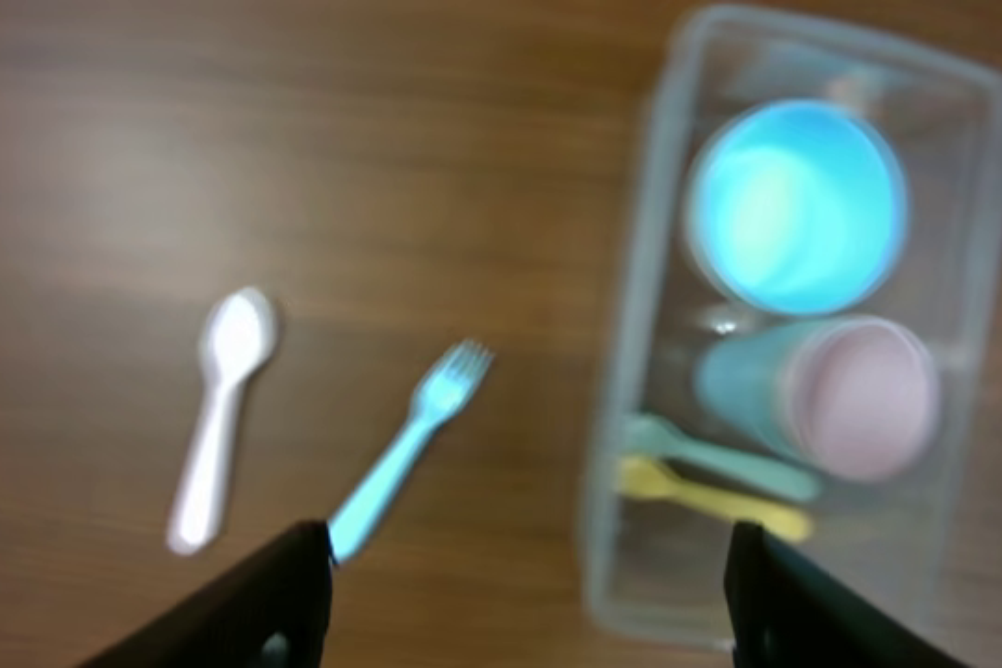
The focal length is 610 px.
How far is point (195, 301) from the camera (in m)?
0.362
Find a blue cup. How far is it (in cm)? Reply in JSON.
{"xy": [798, 197], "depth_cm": 38.2}
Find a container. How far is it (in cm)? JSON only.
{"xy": [757, 56], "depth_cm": 32.4}
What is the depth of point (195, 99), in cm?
36.0
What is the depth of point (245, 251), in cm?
36.5
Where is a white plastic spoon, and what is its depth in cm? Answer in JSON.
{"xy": [238, 342], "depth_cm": 35.8}
